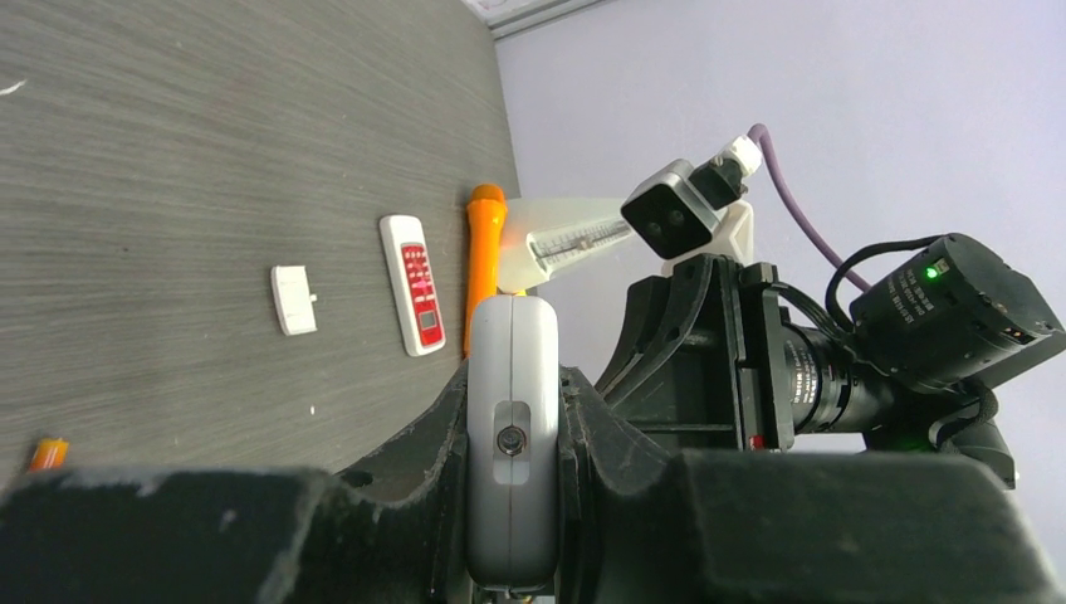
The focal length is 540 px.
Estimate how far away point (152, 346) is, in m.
0.292
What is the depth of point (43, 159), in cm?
25.9
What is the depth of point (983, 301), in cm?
22.8
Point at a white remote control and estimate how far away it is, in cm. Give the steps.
Position in the image: (401, 227)
Edge pixels: (398, 215), (428, 353)
Size in pixels = sqrt((428 - 398)^2 + (353 - 215)^2) = 141 px
True size: about 13.3 cm
Depth = focal length * true size / size in pixels = 540 * 13.3 / 141 = 50.9 cm
